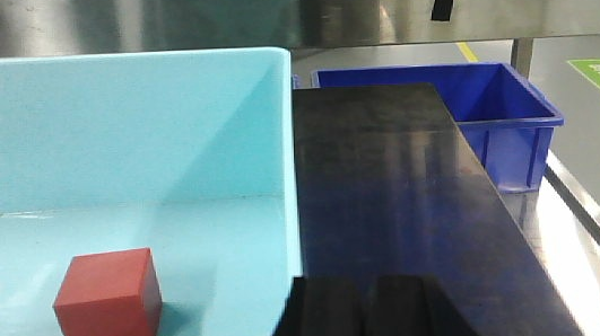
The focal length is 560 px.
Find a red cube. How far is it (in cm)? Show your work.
Location: (109, 302)
Endpoints: (54, 310), (161, 297)
Span in pixels = √((161 − 54)² + (310 − 297)²) = 108 px
Physical span ≈ 4.9 cm
Depth = focal length × physical span / span in pixels = 560 × 4.9 / 108 = 25.4 cm
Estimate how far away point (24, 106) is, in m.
0.326
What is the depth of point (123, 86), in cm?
32.8
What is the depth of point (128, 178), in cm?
35.5
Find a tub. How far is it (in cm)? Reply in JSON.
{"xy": [146, 90], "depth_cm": 33.1}
